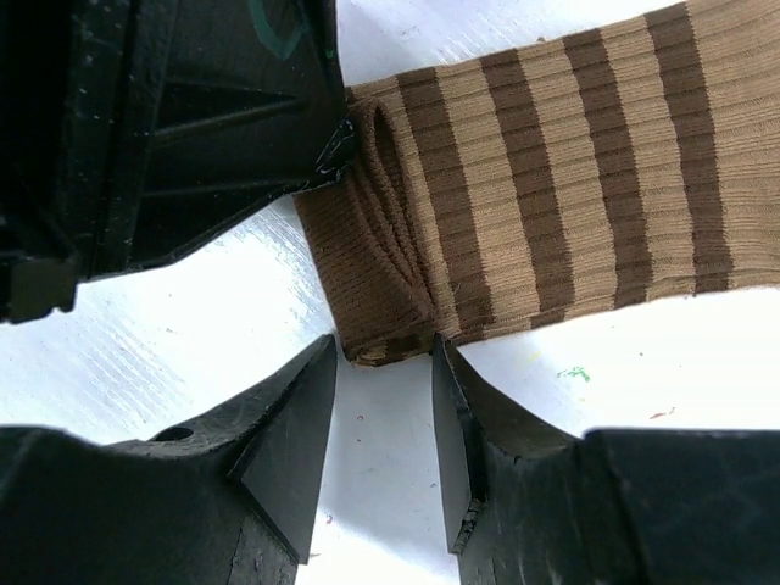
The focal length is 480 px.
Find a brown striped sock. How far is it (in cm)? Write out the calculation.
Location: (591, 171)
Opposite edges: (527, 48), (580, 314)
Apparent size = sqrt((580 - 527)**2 + (314 - 48)**2) = 271 px
True size ~ 8.3 cm
Distance from the camera = focal length * true size / apparent size = 480 * 8.3 / 271 = 14.7 cm
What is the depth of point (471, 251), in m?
0.14
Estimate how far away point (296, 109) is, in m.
0.10
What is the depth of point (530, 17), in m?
0.14
